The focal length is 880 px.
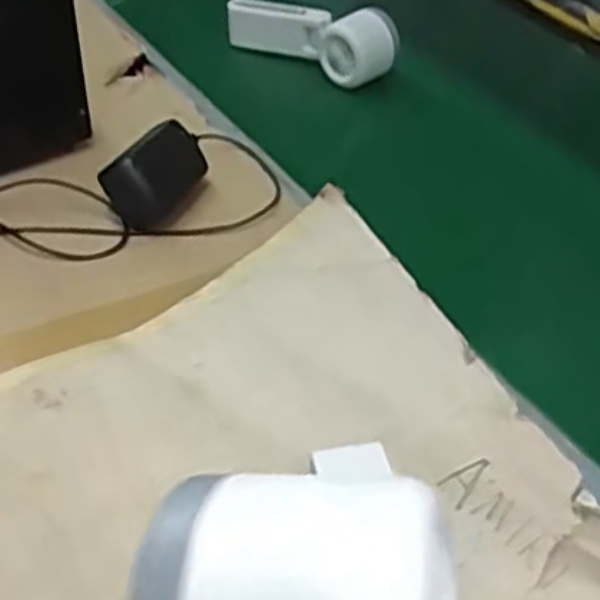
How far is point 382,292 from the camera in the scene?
52.8cm

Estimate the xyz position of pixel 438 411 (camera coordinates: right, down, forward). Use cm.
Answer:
(7.7, 6.2, 48.6)

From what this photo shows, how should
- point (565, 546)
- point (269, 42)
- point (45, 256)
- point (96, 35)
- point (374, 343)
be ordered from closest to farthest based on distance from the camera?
point (565, 546) → point (374, 343) → point (45, 256) → point (96, 35) → point (269, 42)

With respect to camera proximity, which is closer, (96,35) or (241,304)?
(241,304)

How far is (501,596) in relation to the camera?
432 millimetres

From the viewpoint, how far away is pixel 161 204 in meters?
0.667

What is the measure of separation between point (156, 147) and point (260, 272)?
0.154 metres

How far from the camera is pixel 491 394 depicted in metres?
0.485

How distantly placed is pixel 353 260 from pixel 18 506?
0.237 metres

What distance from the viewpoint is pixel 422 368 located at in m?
0.502

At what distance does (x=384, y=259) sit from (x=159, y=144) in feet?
0.710

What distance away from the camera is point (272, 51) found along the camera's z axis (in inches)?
34.96

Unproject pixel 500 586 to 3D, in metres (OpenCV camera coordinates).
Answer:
(0.100, 0.143, 0.435)

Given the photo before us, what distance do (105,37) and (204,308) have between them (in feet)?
1.194

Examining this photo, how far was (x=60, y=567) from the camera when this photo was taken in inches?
16.88

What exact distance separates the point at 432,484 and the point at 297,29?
550mm

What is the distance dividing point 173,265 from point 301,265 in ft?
0.369

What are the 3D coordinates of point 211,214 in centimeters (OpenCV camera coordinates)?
(-6.5, -6.3, 65.2)

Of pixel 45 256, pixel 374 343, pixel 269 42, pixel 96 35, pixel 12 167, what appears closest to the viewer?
pixel 374 343

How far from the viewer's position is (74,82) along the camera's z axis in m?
0.741

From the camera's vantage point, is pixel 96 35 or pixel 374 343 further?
pixel 96 35

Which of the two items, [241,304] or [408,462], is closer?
[408,462]

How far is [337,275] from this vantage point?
21.32 inches
